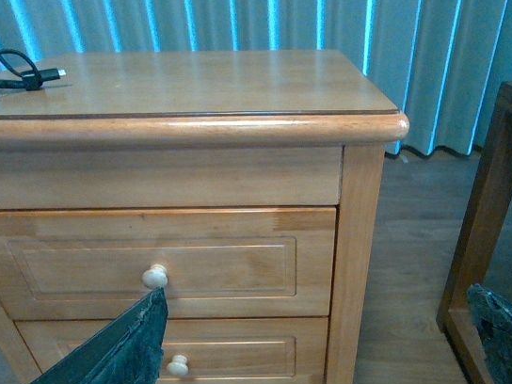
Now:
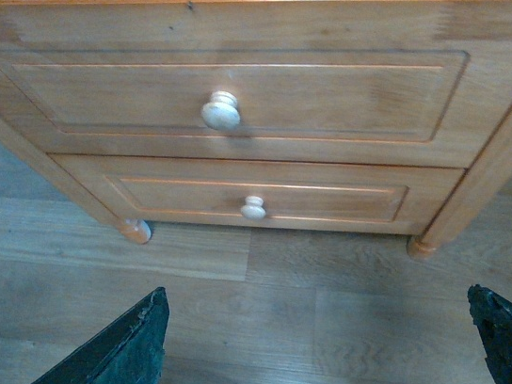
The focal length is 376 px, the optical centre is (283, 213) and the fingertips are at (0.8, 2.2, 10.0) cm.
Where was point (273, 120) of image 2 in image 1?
[190, 284]
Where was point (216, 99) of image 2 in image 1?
[153, 268]
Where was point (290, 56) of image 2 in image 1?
[198, 242]
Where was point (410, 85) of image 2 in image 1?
[270, 256]
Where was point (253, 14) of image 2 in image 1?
[176, 219]
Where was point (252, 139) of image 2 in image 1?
[177, 300]
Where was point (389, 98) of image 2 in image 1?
[260, 265]
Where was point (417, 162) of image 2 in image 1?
[293, 313]
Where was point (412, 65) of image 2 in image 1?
[268, 245]
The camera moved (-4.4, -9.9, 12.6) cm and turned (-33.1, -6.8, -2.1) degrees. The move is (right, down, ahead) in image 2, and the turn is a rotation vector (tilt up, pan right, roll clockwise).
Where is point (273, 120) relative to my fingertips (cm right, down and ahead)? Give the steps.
Same point in image 1: (190, 284)
Lens distortion: small
Without the rotation = (190, 284) rotated by (33.1, 6.8, 2.1) degrees = (235, 56)
Parallax in y = 56 - 120 = -64 px
Pixels from centre = 56 - 213 = -157 px
Depth = (focal length * move down - pixels from centre * move ahead) / parallax = (376 * (-9.9) - (-157) * 12.6) / (-64) = (-3722.4 - (-1978.2)) / (-64) = -1744.2 / (-64) = 27.3 cm
Right of the camera = (x - centre x) * depth / focal length = (273 - 283) * 27.3 / 376 = -0.7 cm
Down from the camera = (y - centre y) * depth / focal length = (120 - 213) * 27.3 / 376 = -6.8 cm
Offset = (right, down, depth) - fingertips = (-0.7, -6.8, 27.3) - (0.8, 2.2, 10.0) = (-1.5, -9.0, 17.3) cm
Between the fingers? no
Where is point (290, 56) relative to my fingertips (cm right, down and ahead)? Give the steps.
Same point in image 1: (198, 242)
Lens distortion: small
Without the rotation = (198, 242) rotated by (33.1, 6.8, 2.1) degrees = (240, 6)
Parallax in x = 240 - 290 = -50 px
Pixels from centre = 240 - 283 = -43 px
Depth = (focal length * move right - pixels from centre * move ahead) / parallax = (376 * (-4.4) - (-43) * 12.6) / (-50) = (-1654.4 - (-541.8)) / (-50) = -1112.6 / (-50) = 22.3 cm
Right of the camera = (x - centre x) * depth / focal length = (290 - 283) * 22.3 / 376 = 0.4 cm
Down from the camera = (y - centre y) * depth / focal length = (56 - 213) * 22.3 / 376 = -9.3 cm
Offset = (right, down, depth) - fingertips = (0.4, -9.3, 22.3) - (0.8, 2.2, 10.0) = (-0.4, -11.5, 12.3) cm
Between the fingers? no
